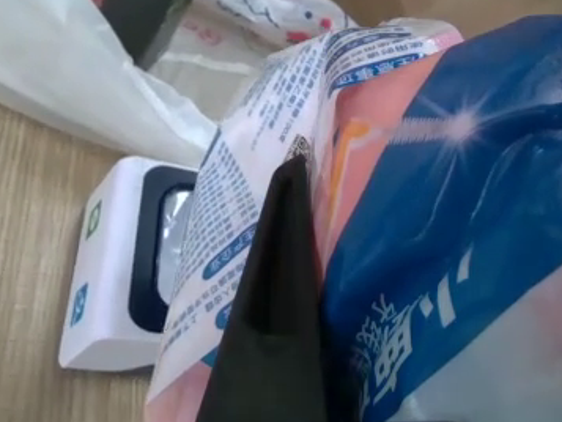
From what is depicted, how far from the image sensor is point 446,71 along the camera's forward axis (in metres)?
0.07

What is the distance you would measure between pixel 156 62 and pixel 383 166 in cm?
32.0

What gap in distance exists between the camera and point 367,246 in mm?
73

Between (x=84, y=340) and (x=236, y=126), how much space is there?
4.83 inches

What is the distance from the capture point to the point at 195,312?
0.13 m

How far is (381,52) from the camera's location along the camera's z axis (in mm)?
93

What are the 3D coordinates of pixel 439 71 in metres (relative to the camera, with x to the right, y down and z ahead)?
(0.023, -0.020, 0.072)

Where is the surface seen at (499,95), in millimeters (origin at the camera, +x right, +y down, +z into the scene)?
(26, -14, 61)

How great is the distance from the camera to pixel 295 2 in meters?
0.40

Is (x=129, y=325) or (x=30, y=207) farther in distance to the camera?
(x=30, y=207)

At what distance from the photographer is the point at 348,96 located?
87 millimetres

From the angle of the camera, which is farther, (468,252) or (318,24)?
(318,24)

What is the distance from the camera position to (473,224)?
62mm

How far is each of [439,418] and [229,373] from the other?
0.093ft

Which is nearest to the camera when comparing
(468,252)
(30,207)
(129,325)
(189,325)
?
(468,252)

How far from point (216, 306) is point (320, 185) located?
0.05 metres

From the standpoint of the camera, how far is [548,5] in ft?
1.47

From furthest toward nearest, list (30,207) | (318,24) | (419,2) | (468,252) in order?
(419,2), (318,24), (30,207), (468,252)

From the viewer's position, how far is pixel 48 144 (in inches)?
11.35

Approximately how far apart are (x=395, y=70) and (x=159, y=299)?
16.5cm

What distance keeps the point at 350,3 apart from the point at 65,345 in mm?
476

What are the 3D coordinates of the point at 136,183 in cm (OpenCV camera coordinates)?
(-6.8, -1.3, 24.2)

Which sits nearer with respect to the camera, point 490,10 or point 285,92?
point 285,92
